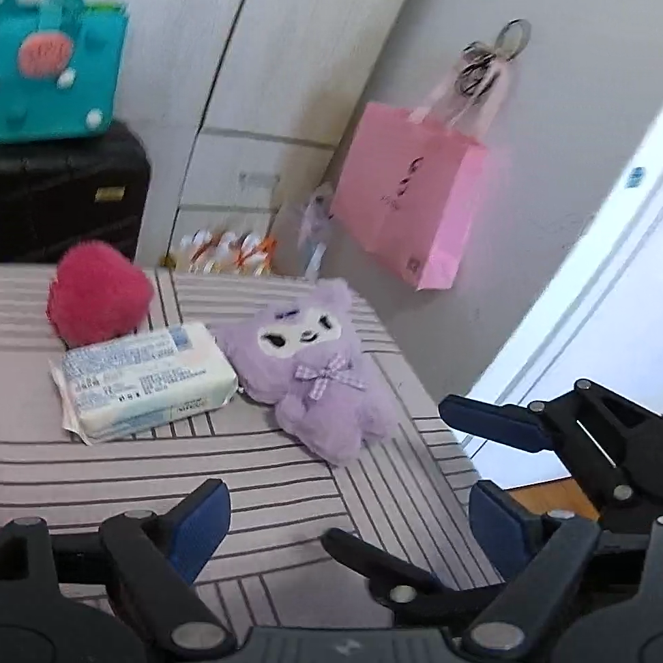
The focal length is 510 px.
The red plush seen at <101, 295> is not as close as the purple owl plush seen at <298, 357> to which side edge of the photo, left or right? right
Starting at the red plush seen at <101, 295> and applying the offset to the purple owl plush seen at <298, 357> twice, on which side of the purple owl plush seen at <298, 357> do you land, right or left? right
